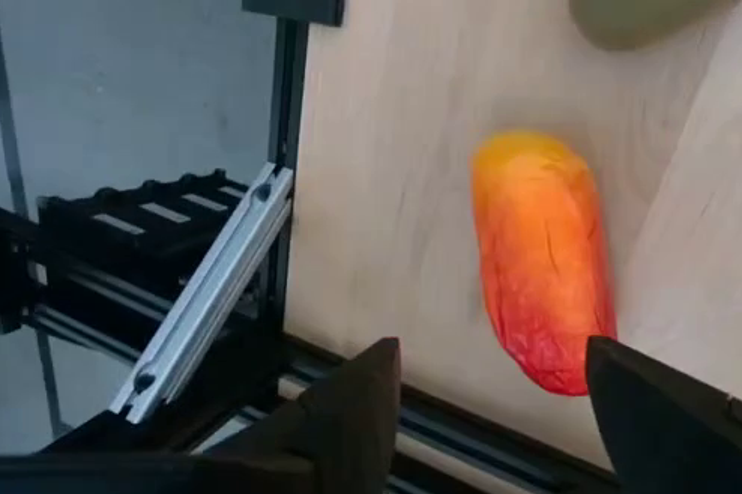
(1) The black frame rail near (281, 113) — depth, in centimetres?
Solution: Approximately 26.5 centimeters.
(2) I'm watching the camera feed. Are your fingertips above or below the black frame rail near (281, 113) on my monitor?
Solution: Below.
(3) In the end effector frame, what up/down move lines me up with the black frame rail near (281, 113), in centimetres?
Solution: 4.4 centimeters up.
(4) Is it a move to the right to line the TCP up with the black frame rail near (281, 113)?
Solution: No.
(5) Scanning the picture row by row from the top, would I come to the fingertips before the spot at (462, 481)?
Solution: Yes.
